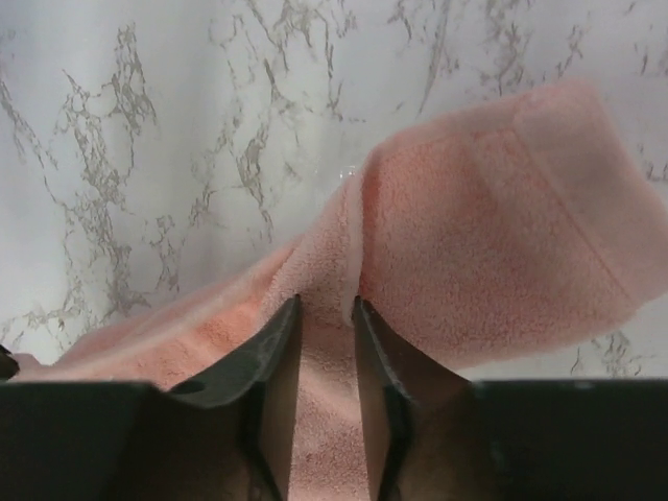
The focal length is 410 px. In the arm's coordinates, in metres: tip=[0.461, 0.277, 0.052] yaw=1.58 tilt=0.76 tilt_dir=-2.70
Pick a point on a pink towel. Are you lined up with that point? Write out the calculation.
Pink towel: pixel (502, 229)
Going straight down, the gripper lands at: (330, 305)
Offset right in the picture: about 0.058 m
Offset up in the picture: about 0.029 m
Picture right, in the arm's axes = (cos(yaw), sin(yaw)) = (cos(1.58), sin(1.58)) = (-0.009, 1.000)
Picture up, in the arm's axes = (-sin(yaw), cos(yaw)) = (-1.000, -0.009)
Move = offset right * picture right + offset up * picture up = 0.058 * (-0.009, 1.000) + 0.029 * (-1.000, -0.009) = (-0.030, 0.058) m
Target = tip + move = (0.461, 0.277) + (-0.030, 0.058) = (0.431, 0.335) m
Distance to move = sqrt((-0.030)^2 + 0.058^2) = 0.065 m
Lined up (within 0.02 m)? 0.065 >= 0.02, so no
